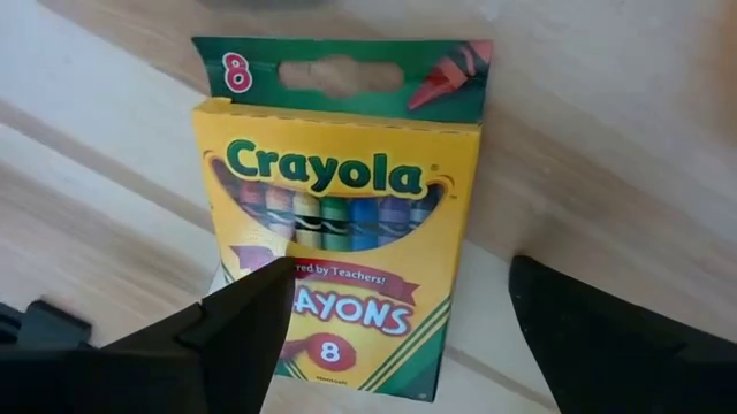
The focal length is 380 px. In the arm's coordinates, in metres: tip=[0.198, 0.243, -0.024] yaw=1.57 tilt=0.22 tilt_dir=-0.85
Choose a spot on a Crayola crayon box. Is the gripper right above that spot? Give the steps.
Crayola crayon box: pixel (344, 219)
Spot straight below the gripper: (405, 272)
Offset right in the image ≈ -0.014 m
Offset up in the image ≈ 0.025 m
Image right, in the arm's axes = (cos(yaw), sin(yaw)) = (cos(1.57), sin(1.57)) = (0.001, 1.000)
Image up, in the arm's axes = (-sin(yaw), cos(yaw)) = (-1.000, 0.001)
Move = offset right × image right + offset up × image up = -0.014 × (0.001, 1.000) + 0.025 × (-1.000, 0.001) = (-0.025, -0.014) m
Target = tip + move = (0.198, 0.243) + (-0.025, -0.014) = (0.173, 0.229) m
Length of the move = √((-0.025)² + (-0.014)²) = 0.029 m
Lined up (within 0.02 m)? 0.029 ≥ 0.02, so no
